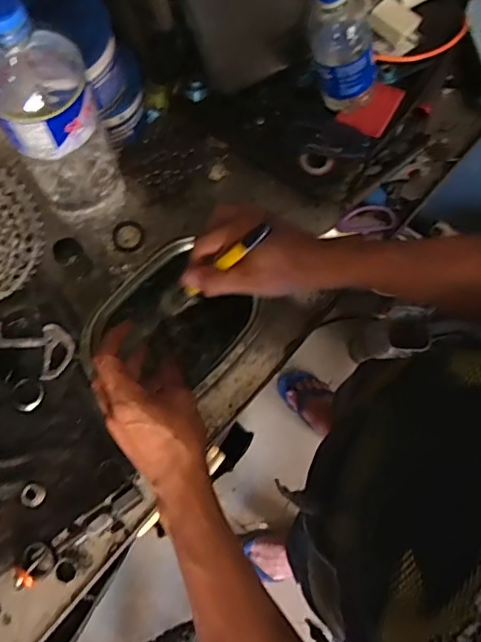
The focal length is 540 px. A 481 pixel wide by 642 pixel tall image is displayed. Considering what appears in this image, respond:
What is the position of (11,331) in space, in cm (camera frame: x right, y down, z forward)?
(-26.4, 0.9, 60.3)

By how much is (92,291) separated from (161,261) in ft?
0.307

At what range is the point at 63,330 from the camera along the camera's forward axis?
613mm

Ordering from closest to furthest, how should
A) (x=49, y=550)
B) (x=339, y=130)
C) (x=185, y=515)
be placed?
(x=185, y=515) → (x=49, y=550) → (x=339, y=130)

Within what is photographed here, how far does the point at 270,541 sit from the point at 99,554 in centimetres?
85.3

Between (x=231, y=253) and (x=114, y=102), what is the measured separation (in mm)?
243

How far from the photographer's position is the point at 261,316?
60.1 cm

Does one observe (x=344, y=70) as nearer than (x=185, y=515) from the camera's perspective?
No

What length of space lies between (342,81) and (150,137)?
0.807ft

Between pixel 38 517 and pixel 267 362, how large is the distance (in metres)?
0.290

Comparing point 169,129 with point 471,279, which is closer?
point 471,279

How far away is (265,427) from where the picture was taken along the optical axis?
139.8 cm

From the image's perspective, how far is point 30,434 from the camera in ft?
1.907

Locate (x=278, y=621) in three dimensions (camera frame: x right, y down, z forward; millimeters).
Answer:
(26, 217, 417)

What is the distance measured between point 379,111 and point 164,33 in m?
0.269

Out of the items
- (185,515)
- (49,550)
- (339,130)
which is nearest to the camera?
(185,515)

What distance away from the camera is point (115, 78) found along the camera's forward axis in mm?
557

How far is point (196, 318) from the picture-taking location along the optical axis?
612 millimetres

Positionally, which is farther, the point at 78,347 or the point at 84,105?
the point at 78,347

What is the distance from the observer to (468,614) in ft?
0.874

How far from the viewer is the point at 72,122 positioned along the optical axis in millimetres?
441

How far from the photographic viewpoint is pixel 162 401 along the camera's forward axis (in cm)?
46.5

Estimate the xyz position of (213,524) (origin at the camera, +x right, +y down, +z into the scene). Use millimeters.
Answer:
(-24, 156, 436)
